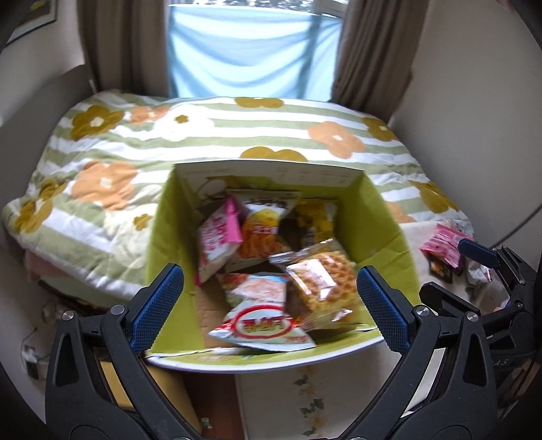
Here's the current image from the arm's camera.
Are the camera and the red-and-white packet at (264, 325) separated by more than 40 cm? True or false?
false
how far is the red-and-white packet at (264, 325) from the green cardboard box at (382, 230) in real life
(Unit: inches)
Best guess: 8.5 in.
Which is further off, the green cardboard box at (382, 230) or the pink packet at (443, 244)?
The pink packet, it's more distant.
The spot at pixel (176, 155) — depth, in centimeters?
The depth is 72.2 cm.
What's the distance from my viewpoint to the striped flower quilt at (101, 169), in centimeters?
It's roughly 56.2 cm from the lens.
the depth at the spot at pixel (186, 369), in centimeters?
It's roughly 12.2 cm from the lens.
